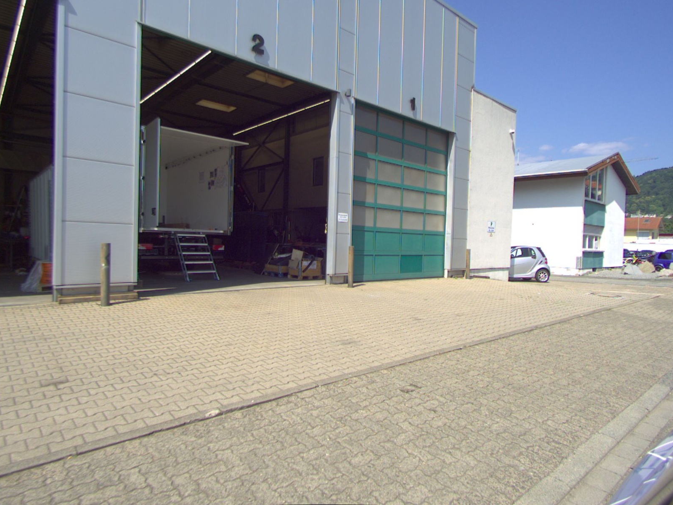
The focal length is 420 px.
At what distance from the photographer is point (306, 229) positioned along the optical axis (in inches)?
922

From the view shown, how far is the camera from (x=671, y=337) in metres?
7.29

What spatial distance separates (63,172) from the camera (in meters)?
6.55

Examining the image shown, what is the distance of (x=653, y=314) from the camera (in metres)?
9.78

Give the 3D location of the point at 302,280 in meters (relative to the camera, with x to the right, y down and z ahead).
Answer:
(-0.94, 0.74, 11.57)

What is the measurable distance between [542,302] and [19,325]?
10.2m

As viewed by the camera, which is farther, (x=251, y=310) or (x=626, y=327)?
(x=626, y=327)

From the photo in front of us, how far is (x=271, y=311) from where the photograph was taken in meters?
7.10

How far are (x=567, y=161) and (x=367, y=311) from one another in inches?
907

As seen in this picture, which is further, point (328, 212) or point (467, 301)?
point (328, 212)

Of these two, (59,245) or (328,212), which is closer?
(59,245)

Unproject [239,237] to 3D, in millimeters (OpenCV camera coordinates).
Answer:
(-3525, -536, 14994)

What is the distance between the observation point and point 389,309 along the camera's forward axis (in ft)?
26.0

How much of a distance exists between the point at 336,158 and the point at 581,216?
1787 centimetres

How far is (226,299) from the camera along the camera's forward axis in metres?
7.96

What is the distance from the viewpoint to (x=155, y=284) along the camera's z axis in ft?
31.8

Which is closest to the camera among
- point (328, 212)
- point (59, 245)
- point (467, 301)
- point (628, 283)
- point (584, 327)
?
point (59, 245)

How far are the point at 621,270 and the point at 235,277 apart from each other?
77.7 feet

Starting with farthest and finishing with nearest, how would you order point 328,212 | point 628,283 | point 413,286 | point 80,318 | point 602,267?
point 602,267 → point 628,283 → point 413,286 → point 328,212 → point 80,318

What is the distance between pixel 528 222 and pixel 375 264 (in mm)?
16353

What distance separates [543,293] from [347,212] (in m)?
6.05

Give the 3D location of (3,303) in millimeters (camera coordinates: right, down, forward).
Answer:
(-5292, 784, 6519)

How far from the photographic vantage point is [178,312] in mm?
6567
